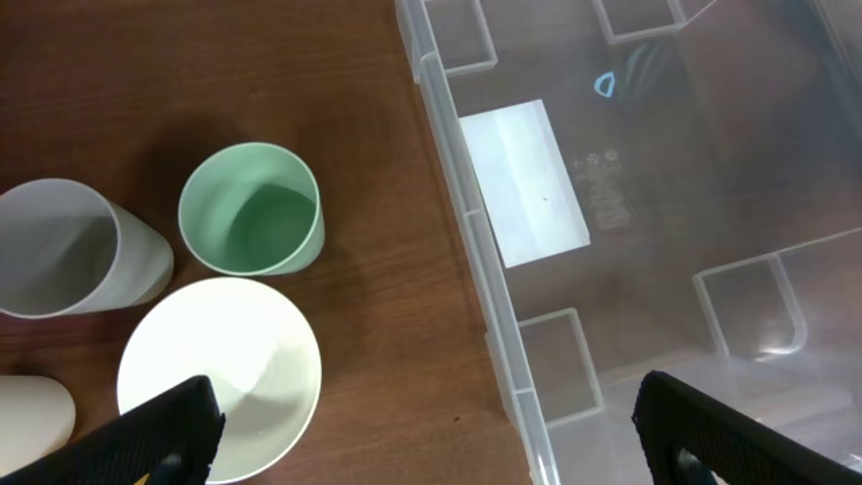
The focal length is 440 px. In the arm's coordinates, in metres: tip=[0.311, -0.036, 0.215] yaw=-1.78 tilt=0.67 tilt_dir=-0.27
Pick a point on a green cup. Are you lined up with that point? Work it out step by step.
Green cup: pixel (249, 200)
Where the gripper would land if lowered straight down: (414, 355)
Gap right in the picture ~ -0.118 m
Gap up in the picture ~ 0.106 m
Picture right, in the arm's axes = (cos(yaw), sin(yaw)) = (cos(-1.78), sin(-1.78)) = (-0.208, -0.978)
Picture up, in the arm's axes = (-sin(yaw), cos(yaw)) = (0.978, -0.208)
Move = gap right * picture right + gap up * picture up = -0.118 * (-0.208, -0.978) + 0.106 * (0.978, -0.208) = (0.128, 0.093) m
Goal = tip + move = (0.311, -0.036) + (0.128, 0.093) = (0.439, 0.057) m
Distance to move = sqrt(0.128**2 + 0.093**2) = 0.158 m
Lined up (within 0.02 m)? 0.158 >= 0.02, so no
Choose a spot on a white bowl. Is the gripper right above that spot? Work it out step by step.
White bowl: pixel (225, 330)
Where the gripper would land if lowered straight down: (414, 355)
Gap right in the picture ~ -0.132 m
Gap up in the picture ~ 0.016 m
Picture right, in the arm's axes = (cos(yaw), sin(yaw)) = (cos(-1.78), sin(-1.78)) = (-0.208, -0.978)
Picture up, in the arm's axes = (-sin(yaw), cos(yaw)) = (0.978, -0.208)
Move = gap right * picture right + gap up * picture up = -0.132 * (-0.208, -0.978) + 0.016 * (0.978, -0.208) = (0.043, 0.126) m
Goal = tip + move = (0.311, -0.036) + (0.043, 0.126) = (0.354, 0.090) m
Distance to move = sqrt(0.043**2 + 0.126**2) = 0.133 m
Lined up (within 0.02 m)? 0.133 >= 0.02, so no
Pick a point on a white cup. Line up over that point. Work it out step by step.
White cup: pixel (85, 257)
Where the gripper would land if lowered straight down: (414, 355)
Gap right in the picture ~ -0.230 m
Gap up in the picture ~ 0.064 m
Picture right, in the arm's axes = (cos(yaw), sin(yaw)) = (cos(-1.78), sin(-1.78)) = (-0.208, -0.978)
Picture up, in the arm's axes = (-sin(yaw), cos(yaw)) = (0.978, -0.208)
Move = gap right * picture right + gap up * picture up = -0.230 * (-0.208, -0.978) + 0.064 * (0.978, -0.208) = (0.110, 0.212) m
Goal = tip + move = (0.311, -0.036) + (0.110, 0.212) = (0.421, 0.176) m
Distance to move = sqrt(0.110**2 + 0.212**2) = 0.239 m
Lined up to begin with (within 0.02 m)? 0.239 >= 0.02, so no
